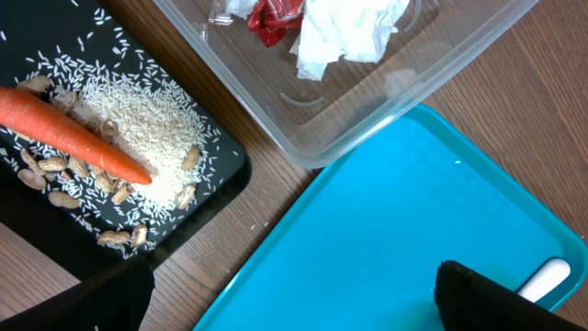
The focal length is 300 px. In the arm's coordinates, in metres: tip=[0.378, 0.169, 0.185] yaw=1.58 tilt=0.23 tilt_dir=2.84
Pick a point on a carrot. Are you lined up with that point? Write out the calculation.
Carrot: pixel (29, 115)
Spot straight below the gripper: (280, 153)
Error right in the picture ≈ -0.192 m
Error up in the picture ≈ 0.038 m
Picture right, in the arm's axes = (cos(yaw), sin(yaw)) = (cos(1.58), sin(1.58)) = (-0.009, 1.000)
Picture up, in the arm's axes = (-sin(yaw), cos(yaw)) = (-1.000, -0.009)
Move = error right × picture right + error up × picture up = -0.192 × (-0.009, 1.000) + 0.038 × (-1.000, -0.009) = (-0.036, -0.192) m
Target = tip + move = (0.378, 0.169) + (-0.036, -0.192) = (0.342, -0.023) m
Distance to move = √((-0.036)² + (-0.192)²) = 0.195 m
Lined up (within 0.02 m)? 0.195 ≥ 0.02, so no
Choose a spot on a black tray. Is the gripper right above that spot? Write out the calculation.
Black tray: pixel (41, 24)
Spot straight below the gripper: (280, 153)
Error right in the picture ≈ -0.190 m
Error up in the picture ≈ 0.108 m
Picture right, in the arm's axes = (cos(yaw), sin(yaw)) = (cos(1.58), sin(1.58)) = (-0.009, 1.000)
Picture up, in the arm's axes = (-sin(yaw), cos(yaw)) = (-1.000, -0.009)
Move = error right × picture right + error up × picture up = -0.190 × (-0.009, 1.000) + 0.108 × (-1.000, -0.009) = (-0.106, -0.191) m
Target = tip + move = (0.378, 0.169) + (-0.106, -0.191) = (0.272, -0.022) m
Distance to move = √((-0.106)² + (-0.191)²) = 0.218 m
Lined up (within 0.02 m)? 0.218 ≥ 0.02, so no
